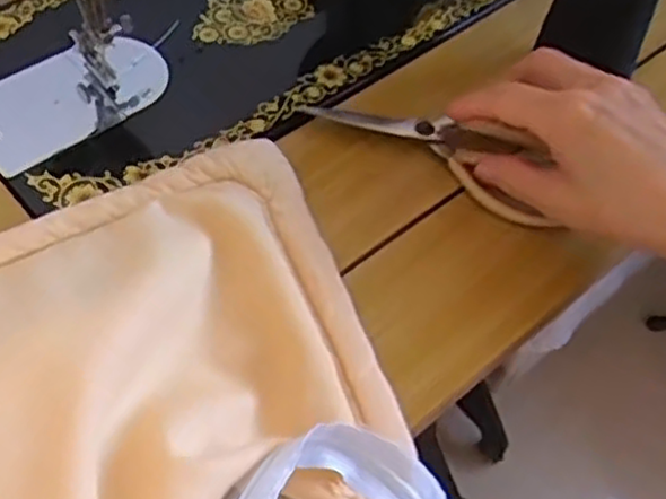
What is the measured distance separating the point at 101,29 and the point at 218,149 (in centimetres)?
9.2

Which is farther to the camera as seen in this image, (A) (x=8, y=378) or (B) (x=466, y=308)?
(B) (x=466, y=308)

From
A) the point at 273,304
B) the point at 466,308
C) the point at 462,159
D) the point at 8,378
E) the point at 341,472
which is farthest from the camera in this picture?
the point at 462,159

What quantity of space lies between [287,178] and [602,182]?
14.5cm

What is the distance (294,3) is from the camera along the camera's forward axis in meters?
0.51

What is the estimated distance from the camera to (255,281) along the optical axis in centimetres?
35.6

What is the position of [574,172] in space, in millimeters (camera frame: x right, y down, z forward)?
(107, -34, 371)

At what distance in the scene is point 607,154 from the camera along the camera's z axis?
360mm

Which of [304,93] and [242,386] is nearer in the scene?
[242,386]

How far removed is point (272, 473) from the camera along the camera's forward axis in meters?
0.27

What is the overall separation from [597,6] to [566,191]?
0.523 feet

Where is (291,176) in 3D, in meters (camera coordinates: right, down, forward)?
(-0.021, -0.037, 0.404)

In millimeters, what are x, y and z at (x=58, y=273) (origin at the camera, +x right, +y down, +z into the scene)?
(-115, 10, 325)

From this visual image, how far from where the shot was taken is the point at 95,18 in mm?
412

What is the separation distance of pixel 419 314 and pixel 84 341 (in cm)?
16.1

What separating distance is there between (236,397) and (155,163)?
0.15 metres

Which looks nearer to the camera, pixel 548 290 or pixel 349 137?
pixel 548 290

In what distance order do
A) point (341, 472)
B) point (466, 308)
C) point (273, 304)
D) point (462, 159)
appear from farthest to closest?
point (462, 159), point (466, 308), point (273, 304), point (341, 472)

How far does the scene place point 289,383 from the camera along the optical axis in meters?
0.33

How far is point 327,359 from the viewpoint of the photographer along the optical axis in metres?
0.34

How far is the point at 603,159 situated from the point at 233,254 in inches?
6.59

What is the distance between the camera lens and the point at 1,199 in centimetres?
38.5

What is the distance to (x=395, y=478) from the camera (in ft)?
1.02
